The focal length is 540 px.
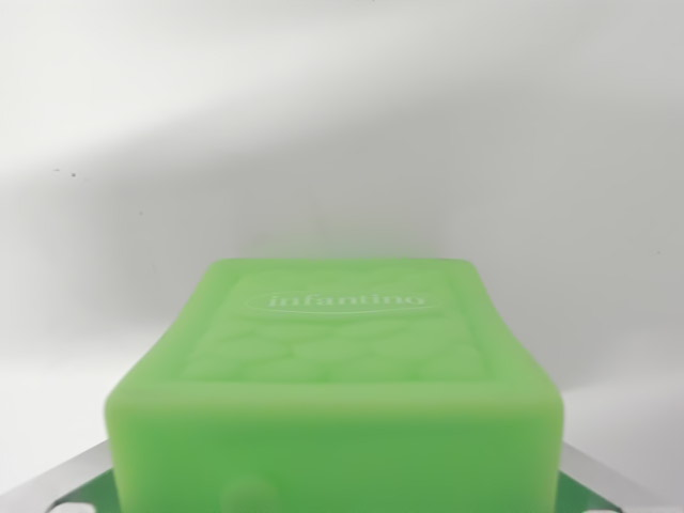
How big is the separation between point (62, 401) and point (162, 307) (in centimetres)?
3.9

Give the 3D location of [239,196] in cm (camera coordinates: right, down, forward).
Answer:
(-2.6, -1.4, 12.5)

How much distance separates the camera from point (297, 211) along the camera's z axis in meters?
0.13

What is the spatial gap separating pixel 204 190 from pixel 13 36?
5.1 cm

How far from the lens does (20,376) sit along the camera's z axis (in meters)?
0.14

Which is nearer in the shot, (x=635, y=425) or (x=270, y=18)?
(x=270, y=18)

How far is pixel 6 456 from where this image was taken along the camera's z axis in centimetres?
14.6

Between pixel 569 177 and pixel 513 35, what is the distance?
33mm

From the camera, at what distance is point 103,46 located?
11.7 cm

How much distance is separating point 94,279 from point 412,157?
0.08m

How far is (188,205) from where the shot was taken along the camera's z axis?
126 millimetres

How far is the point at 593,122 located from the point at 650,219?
27 millimetres

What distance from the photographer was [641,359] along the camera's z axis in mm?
135

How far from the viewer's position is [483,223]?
126 mm

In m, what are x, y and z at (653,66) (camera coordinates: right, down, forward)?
(0.064, -0.041, 0.116)

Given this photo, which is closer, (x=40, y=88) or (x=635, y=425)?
(x=40, y=88)

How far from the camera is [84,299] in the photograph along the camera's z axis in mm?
133

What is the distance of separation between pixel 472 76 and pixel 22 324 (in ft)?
0.40

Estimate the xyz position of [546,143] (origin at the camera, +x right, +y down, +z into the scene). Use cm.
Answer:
(4.4, -2.5, 12.1)

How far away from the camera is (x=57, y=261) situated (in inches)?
5.14
